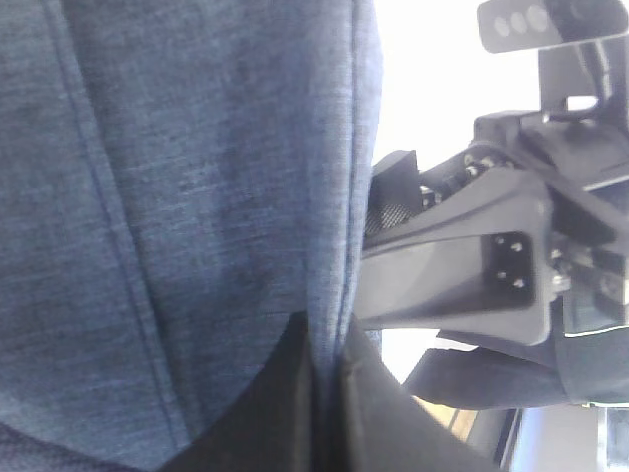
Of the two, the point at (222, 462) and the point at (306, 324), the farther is the point at (306, 324).
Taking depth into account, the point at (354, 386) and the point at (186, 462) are 32 mm apart.
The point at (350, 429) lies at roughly 73 mm from the camera.
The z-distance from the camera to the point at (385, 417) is 76 mm.
